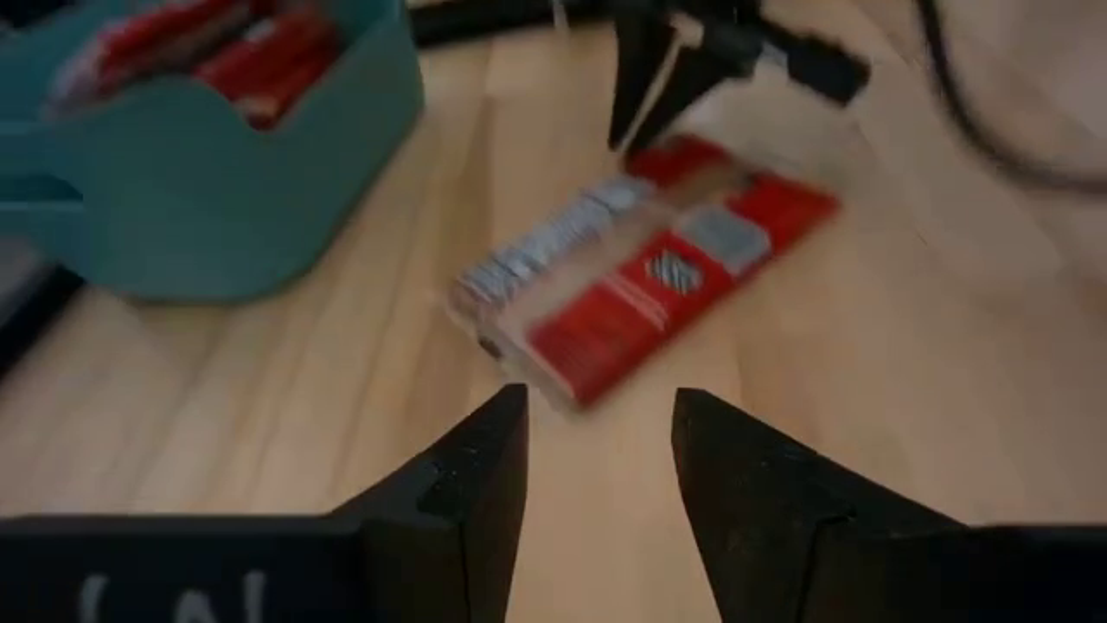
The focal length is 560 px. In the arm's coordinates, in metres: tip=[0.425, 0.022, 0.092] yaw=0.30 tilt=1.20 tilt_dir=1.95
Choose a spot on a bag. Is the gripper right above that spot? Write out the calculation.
Bag: pixel (649, 276)
Where the gripper would land: (651, 597)
Offset right in the image ≈ 0.016 m
Offset up in the image ≈ 0.131 m
Image right, in the arm's axes = (cos(yaw), sin(yaw)) = (cos(0.30), sin(0.30)) = (0.955, 0.296)
Image up, in the arm's axes = (-sin(yaw), cos(yaw)) = (-0.296, 0.955)
Move = offset right * image right + offset up * image up = 0.016 * (0.955, 0.296) + 0.131 * (-0.296, 0.955) = (-0.023, 0.130) m
Target = tip + move = (0.425, 0.022) + (-0.023, 0.130) = (0.402, 0.152) m
Distance to move = sqrt((-0.023)^2 + 0.130^2) = 0.132 m
Lined up (within 0.02 m)? 0.132 >= 0.02, so no
